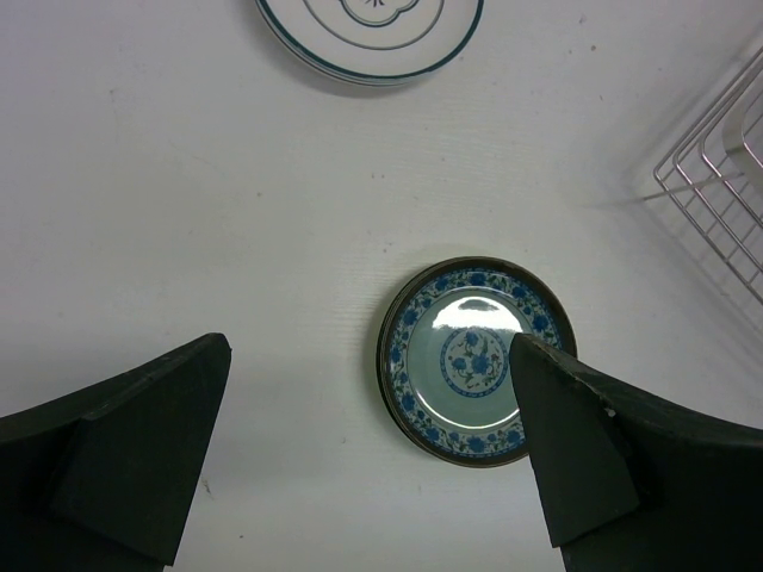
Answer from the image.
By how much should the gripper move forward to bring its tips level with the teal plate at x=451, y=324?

about 4.5 inches

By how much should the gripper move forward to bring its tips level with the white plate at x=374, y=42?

about 11.1 inches

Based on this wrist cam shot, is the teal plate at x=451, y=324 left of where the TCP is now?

no

